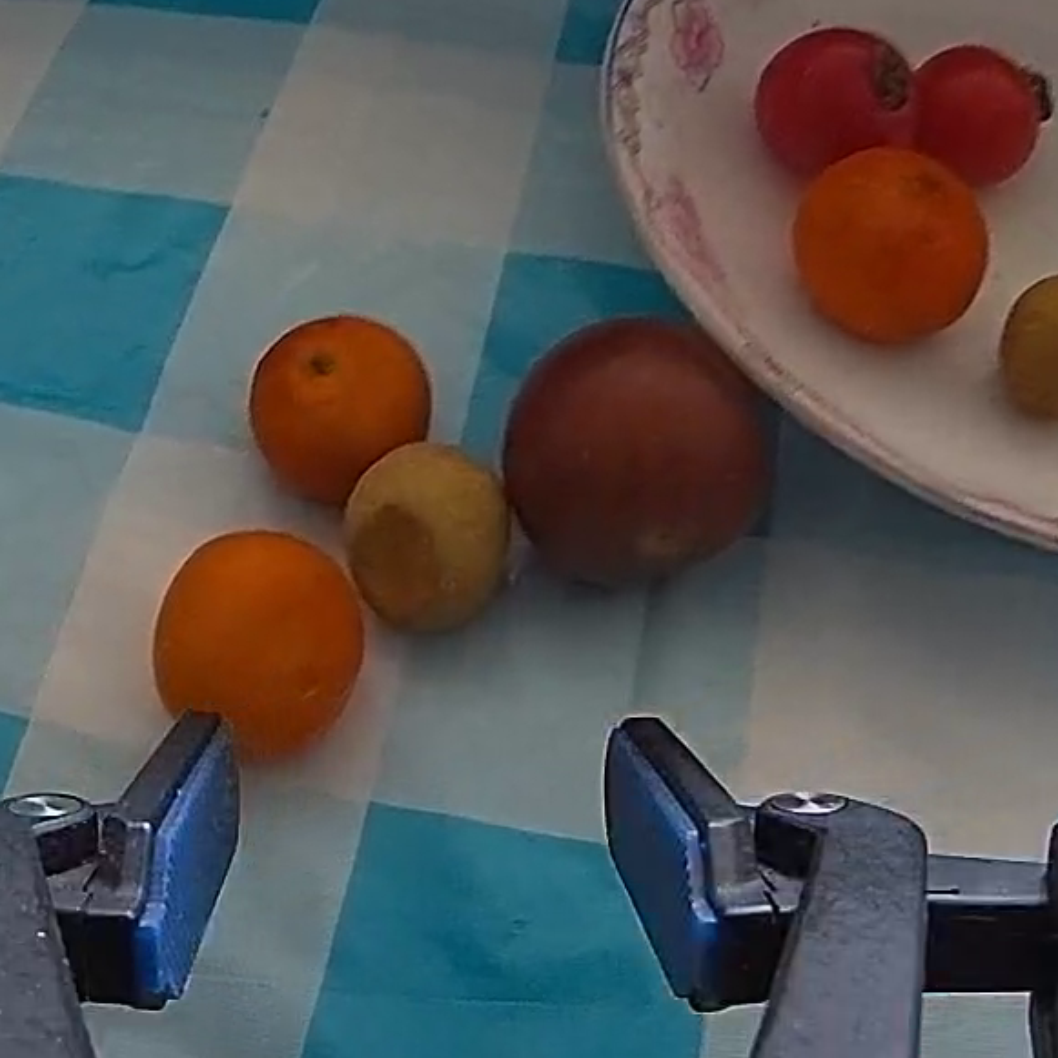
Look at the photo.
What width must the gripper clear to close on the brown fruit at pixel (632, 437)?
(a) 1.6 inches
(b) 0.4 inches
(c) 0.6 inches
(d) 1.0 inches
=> (a)
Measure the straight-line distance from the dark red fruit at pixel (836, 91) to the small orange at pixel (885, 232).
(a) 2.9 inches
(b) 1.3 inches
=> (b)
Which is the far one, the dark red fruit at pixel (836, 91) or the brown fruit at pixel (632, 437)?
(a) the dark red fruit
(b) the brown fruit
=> (a)
